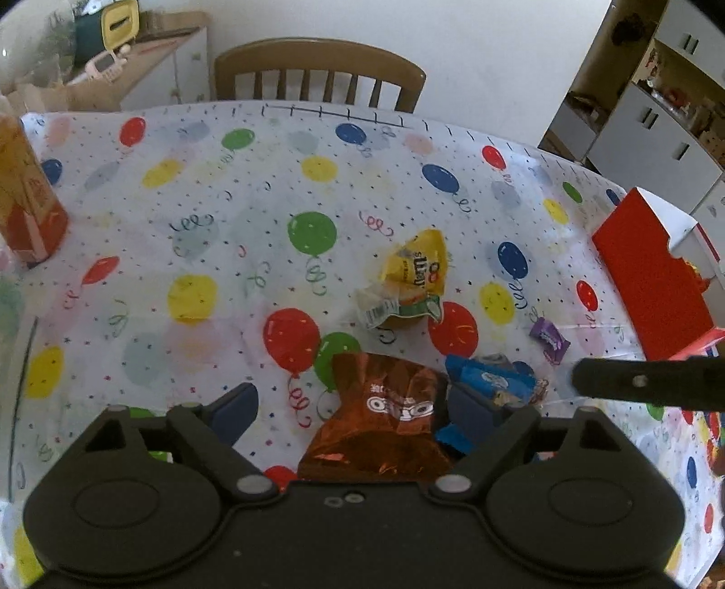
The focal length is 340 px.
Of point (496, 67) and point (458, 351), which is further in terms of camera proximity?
point (496, 67)

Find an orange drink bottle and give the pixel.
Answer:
(27,195)

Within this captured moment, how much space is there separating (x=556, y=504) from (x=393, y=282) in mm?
200

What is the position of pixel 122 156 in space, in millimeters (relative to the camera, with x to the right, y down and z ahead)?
(-282, -183, 304)

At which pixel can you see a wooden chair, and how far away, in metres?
(319,56), 0.563 metres

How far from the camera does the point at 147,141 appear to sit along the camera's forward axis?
1.054 ft

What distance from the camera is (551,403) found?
0.24 m

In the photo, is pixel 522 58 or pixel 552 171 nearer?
pixel 552 171

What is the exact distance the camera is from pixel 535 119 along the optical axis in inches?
41.11

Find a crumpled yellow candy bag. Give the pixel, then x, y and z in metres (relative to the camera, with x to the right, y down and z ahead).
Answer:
(419, 263), at (0.048, -0.034, 0.252)

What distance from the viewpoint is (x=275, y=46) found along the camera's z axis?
51.9 cm

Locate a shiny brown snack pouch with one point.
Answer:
(385, 417)

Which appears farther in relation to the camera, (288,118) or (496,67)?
(496,67)

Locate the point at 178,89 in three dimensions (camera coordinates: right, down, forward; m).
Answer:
(-0.419, -0.516, 0.588)

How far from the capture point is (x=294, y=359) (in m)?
0.22

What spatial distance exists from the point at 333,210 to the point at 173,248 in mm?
149

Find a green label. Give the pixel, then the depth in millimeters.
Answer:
(403, 311), 223 millimeters

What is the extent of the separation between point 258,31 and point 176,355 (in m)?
1.01

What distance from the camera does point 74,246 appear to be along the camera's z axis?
0.23 metres

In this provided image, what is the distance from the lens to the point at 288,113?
0.38 m

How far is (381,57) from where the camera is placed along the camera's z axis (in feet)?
1.84

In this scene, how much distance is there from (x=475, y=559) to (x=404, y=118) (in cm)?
50.0

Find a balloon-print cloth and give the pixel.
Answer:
[254,190]
